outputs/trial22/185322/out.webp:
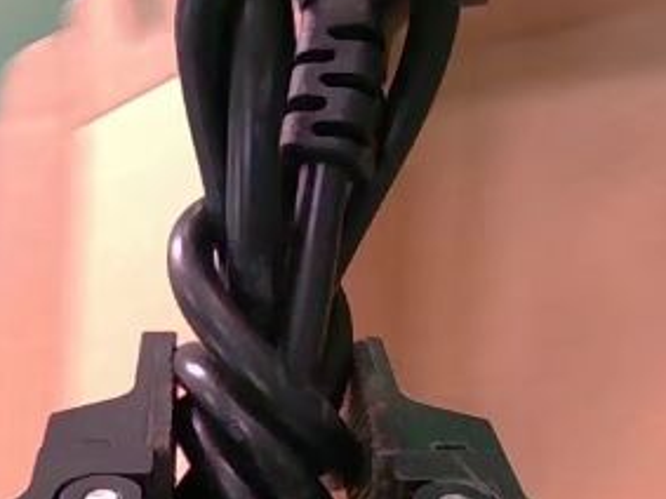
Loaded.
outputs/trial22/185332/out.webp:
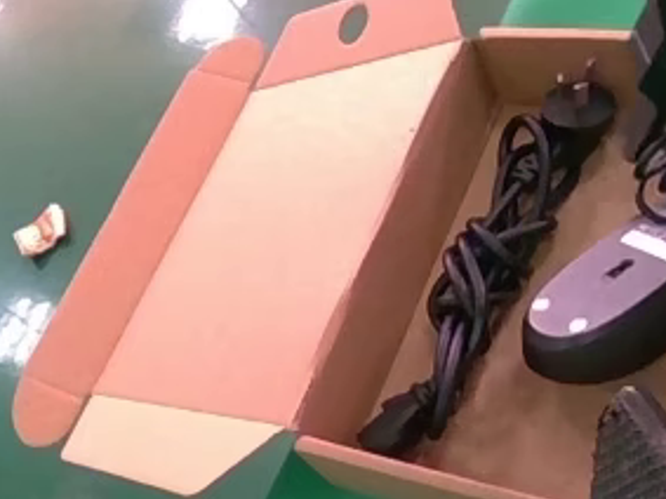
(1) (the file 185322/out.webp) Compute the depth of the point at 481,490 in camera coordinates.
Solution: 12.2 centimeters
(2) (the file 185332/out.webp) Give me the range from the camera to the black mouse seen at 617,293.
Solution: 43.9 centimeters
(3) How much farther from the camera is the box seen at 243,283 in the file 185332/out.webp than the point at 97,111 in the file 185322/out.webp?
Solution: 16.3 centimeters
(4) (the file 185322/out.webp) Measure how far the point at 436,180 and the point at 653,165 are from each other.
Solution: 6.0 centimeters
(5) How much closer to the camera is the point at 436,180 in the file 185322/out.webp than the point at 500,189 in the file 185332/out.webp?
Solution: 22.5 centimeters
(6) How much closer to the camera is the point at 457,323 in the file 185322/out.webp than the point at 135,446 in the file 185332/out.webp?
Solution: 21.4 centimeters
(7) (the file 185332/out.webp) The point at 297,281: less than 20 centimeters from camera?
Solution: nope
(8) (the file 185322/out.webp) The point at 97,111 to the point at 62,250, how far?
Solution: 5.5 centimeters
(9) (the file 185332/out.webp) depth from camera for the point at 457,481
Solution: 41.4 centimeters
